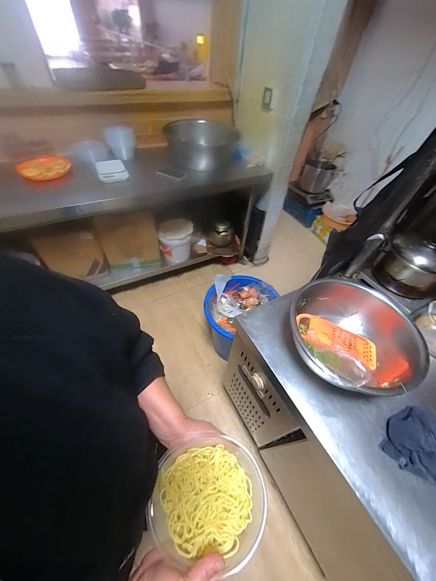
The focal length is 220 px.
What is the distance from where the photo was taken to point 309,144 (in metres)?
2.329

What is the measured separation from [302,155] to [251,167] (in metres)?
1.126

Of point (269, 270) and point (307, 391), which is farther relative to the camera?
point (269, 270)

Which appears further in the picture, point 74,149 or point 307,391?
point 74,149

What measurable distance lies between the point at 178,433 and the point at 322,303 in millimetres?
574

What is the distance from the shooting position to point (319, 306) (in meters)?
0.731

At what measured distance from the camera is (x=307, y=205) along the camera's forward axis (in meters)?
2.494

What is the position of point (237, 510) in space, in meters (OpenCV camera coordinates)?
(0.030, 0.335, 0.340)

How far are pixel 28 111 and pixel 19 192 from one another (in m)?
0.433

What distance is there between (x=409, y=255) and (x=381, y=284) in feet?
0.409

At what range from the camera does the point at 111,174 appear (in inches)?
47.22

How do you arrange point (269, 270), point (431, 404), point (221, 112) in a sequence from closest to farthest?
point (431, 404)
point (221, 112)
point (269, 270)

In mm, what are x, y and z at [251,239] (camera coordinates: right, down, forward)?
(288, -438, 1931)

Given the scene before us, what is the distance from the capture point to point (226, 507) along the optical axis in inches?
13.41

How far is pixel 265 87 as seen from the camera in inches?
51.98

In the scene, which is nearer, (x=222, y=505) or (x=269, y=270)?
(x=222, y=505)

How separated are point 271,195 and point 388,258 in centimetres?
99.5

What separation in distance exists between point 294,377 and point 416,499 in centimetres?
32.0

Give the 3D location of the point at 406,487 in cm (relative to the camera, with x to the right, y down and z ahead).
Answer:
(40.1, 41.9, 47.6)

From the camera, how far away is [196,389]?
52.52 inches

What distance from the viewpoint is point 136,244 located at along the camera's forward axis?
1465 mm

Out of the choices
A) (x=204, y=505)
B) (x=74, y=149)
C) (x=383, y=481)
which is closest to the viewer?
(x=204, y=505)

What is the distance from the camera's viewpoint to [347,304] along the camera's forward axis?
2.354ft
